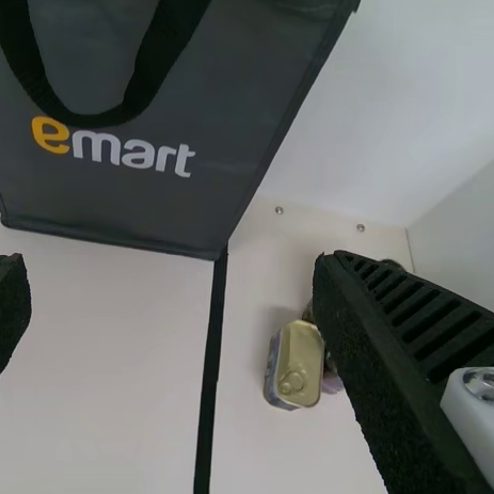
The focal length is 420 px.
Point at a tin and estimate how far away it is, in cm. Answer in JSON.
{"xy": [299, 355], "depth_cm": 49.8}
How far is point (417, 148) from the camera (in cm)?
55.0
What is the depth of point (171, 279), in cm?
56.4
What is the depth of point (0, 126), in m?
0.386
